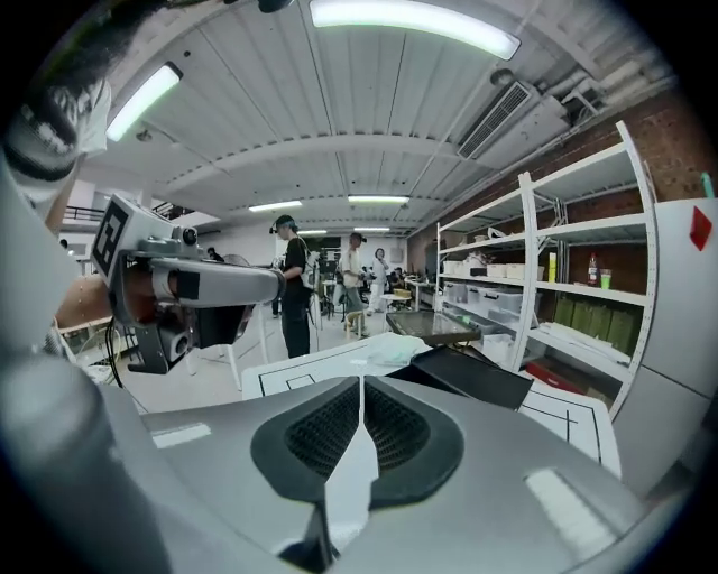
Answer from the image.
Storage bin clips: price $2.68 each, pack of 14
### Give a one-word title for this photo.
Workshop

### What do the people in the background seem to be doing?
Standing and working in a workshop

### Say how far the box at pixel (472, 378) is from the point at (481, 216). (Unit: metres) Tell me briefly.
Approximately 2.54 m.

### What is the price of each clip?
$2.68

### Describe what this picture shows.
A wide fisheye view from a gripper shows a bright workshop with several people standing in the background, a white table in front and white metal shelves along a brick wall on the right.

